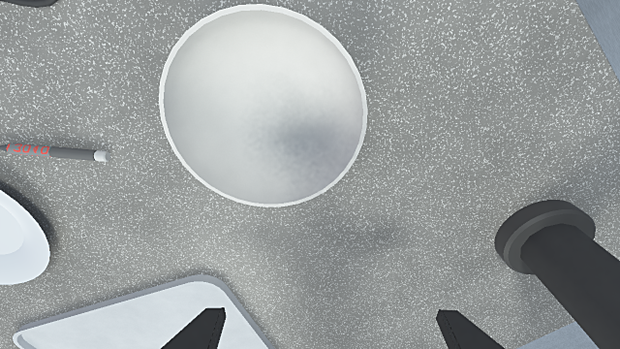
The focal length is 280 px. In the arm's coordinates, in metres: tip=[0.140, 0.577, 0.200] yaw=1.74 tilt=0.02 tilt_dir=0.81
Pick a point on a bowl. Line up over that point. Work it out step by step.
Bowl: at (263, 105)
Spot straight below the gripper: (318, 155)
Gap right in the image: about -0.047 m
Gap up in the image: about 0.039 m
Image right, in the arm's axes = (cos(yaw), sin(yaw)) = (cos(1.74), sin(1.74)) = (-0.168, 0.986)
Image up, in the arm's axes = (-sin(yaw), cos(yaw)) = (-0.986, -0.168)
Move = gap right * image right + gap up * image up = -0.047 * (-0.168, 0.986) + 0.039 * (-0.986, -0.168) = (-0.031, -0.053) m
Target = tip + move = (0.140, 0.577) + (-0.031, -0.053) = (0.109, 0.524) m
Length of the move = sqrt((-0.031)^2 + (-0.053)^2) = 0.061 m
Lined up before the move (within 0.02 m)? 0.061 >= 0.02, so no
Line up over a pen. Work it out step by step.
Pen: at (56, 152)
Spot straight below the gripper: (318, 155)
Gap right in the image: about -0.231 m
Gap up in the image: about -0.003 m
Image right, in the arm's axes = (cos(yaw), sin(yaw)) = (cos(1.74), sin(1.74)) = (-0.168, 0.986)
Image up, in the arm's axes = (-sin(yaw), cos(yaw)) = (-0.986, -0.168)
Move = gap right * image right + gap up * image up = -0.231 * (-0.168, 0.986) + (-0.003) * (-0.986, -0.168) = (0.042, -0.227) m
Target = tip + move = (0.140, 0.577) + (0.042, -0.227) = (0.182, 0.350) m
Length of the move = sqrt(0.042^2 + (-0.227)^2) = 0.231 m
Lined up before the move (within 0.02 m)? 0.231 >= 0.02, so no
